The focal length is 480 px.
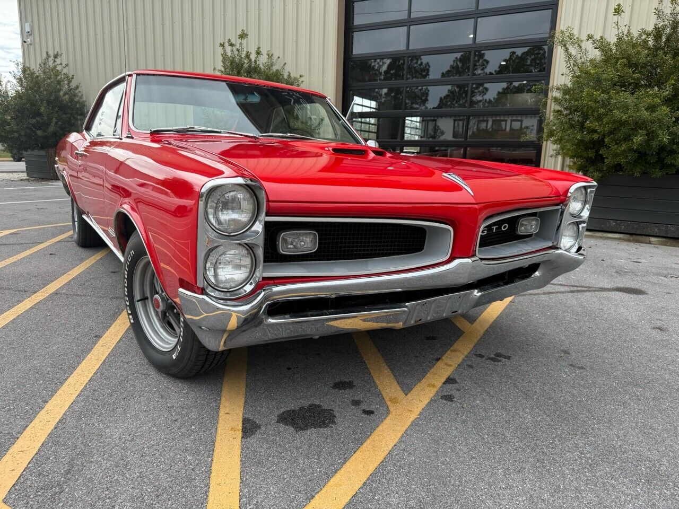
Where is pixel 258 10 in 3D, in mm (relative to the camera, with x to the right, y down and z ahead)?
(-1972, -5903, 11656)

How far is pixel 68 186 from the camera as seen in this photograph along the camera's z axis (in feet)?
15.5

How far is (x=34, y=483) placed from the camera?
166cm

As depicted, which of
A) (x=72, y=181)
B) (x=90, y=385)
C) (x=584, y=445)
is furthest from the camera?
(x=72, y=181)

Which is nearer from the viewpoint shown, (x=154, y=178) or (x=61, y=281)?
(x=154, y=178)

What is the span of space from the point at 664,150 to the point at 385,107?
226 inches

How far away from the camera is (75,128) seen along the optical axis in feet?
45.7

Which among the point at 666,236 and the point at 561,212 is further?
the point at 666,236

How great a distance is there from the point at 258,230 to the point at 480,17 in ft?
31.1

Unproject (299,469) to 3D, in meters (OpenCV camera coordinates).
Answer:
(-0.15, 0.79, 1.78)

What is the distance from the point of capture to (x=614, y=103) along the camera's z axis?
6.20 meters

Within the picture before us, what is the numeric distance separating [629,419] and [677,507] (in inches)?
22.5

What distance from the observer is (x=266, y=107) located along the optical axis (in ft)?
10.9

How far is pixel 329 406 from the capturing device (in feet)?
7.26

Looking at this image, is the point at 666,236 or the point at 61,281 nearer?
the point at 61,281

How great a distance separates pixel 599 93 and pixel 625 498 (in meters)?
6.08

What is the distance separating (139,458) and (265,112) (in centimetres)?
230

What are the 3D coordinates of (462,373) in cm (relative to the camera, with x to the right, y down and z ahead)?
(66, 64, 260)

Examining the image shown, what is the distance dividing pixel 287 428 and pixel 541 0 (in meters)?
9.64

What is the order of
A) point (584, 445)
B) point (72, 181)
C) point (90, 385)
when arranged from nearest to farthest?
1. point (584, 445)
2. point (90, 385)
3. point (72, 181)

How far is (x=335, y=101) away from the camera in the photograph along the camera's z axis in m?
11.1

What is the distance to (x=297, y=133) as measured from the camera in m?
3.28

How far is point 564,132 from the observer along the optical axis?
23.2 feet
